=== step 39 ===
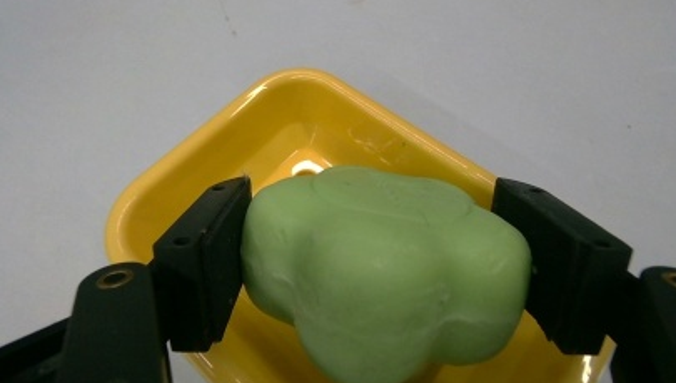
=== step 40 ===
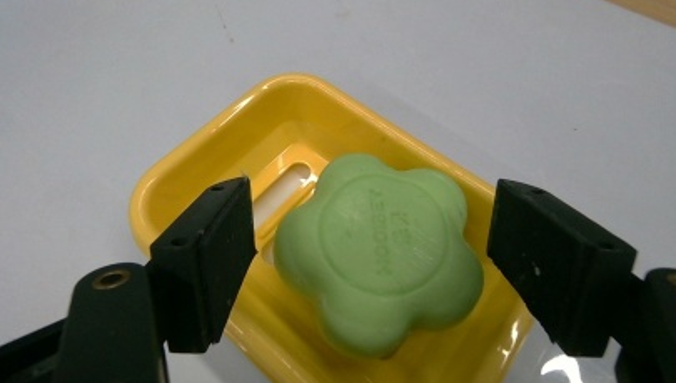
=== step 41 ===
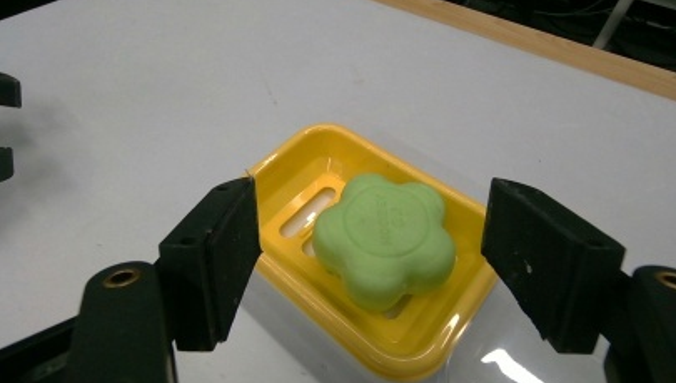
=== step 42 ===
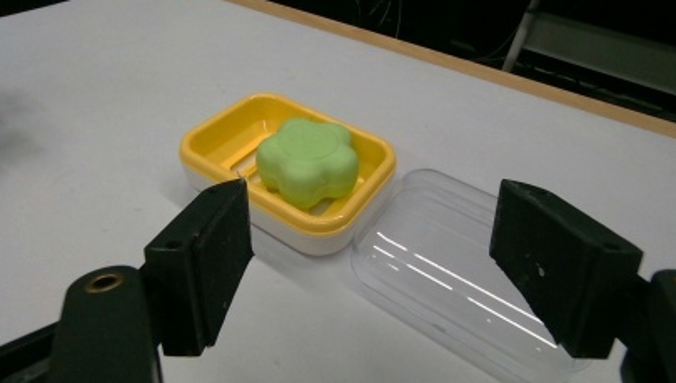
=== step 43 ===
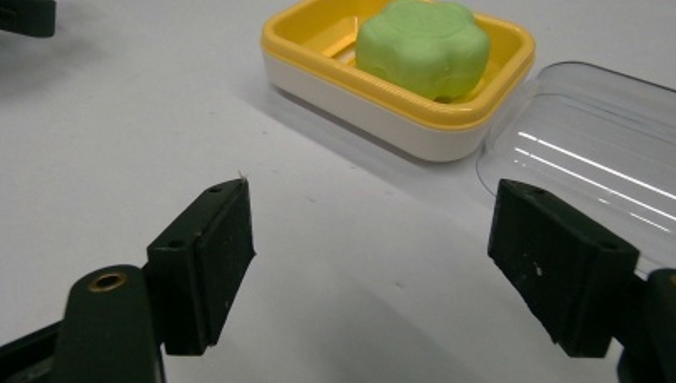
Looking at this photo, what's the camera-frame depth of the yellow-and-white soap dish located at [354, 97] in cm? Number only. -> 16.9
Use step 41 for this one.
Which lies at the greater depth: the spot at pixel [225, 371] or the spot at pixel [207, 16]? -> spot at pixel [207, 16]
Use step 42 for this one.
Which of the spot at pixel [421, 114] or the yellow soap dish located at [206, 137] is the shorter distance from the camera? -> yellow soap dish located at [206, 137]
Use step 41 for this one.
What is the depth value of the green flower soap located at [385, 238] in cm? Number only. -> 15.6
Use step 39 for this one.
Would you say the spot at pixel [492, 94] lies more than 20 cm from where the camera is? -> No.
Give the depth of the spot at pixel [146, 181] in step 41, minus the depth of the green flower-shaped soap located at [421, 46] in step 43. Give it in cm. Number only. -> 8.0
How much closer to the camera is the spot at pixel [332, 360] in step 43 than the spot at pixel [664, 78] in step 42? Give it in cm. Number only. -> 119.0
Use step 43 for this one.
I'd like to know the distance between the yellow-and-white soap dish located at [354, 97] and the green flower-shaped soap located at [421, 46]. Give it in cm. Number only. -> 3.8
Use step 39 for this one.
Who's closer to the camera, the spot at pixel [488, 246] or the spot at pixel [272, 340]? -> spot at pixel [488, 246]
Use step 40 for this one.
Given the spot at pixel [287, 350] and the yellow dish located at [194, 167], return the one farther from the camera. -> yellow dish located at [194, 167]
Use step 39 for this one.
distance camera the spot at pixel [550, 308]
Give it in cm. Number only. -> 7.4
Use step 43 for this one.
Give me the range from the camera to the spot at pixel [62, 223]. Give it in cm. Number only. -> 16.1
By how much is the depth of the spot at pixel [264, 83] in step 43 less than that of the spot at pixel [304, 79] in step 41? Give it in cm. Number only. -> 7.9
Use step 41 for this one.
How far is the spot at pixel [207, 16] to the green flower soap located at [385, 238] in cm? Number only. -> 33.8
